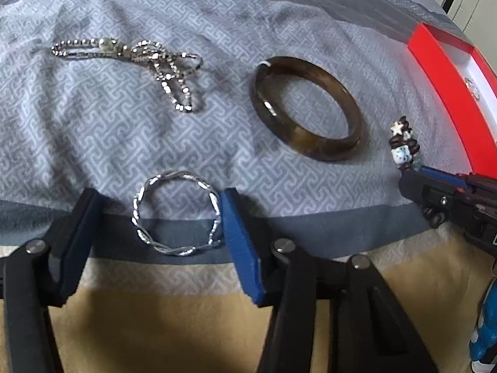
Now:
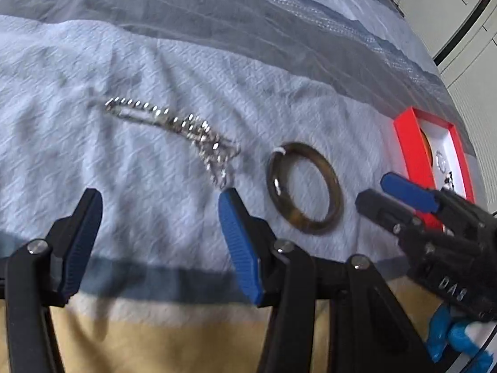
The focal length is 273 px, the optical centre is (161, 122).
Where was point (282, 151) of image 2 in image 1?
[267, 64]
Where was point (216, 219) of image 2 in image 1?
[181, 147]
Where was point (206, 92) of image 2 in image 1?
[162, 21]
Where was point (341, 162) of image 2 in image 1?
[353, 81]
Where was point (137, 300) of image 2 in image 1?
hidden
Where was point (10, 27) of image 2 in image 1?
out of view
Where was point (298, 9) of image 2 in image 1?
out of view
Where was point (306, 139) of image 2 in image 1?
[300, 56]
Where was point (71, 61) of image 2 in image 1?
[22, 22]
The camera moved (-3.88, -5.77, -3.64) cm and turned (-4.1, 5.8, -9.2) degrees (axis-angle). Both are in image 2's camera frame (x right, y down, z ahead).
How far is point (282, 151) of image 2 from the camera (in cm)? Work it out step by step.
Match in image 1: (267, 64)
Lens distortion: too large to triangulate
Depth by eye ≈ 19.0 cm
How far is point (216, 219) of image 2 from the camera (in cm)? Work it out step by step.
Match in image 1: (181, 147)
Lens distortion: too large to triangulate
Depth by eye ≈ 16.0 cm
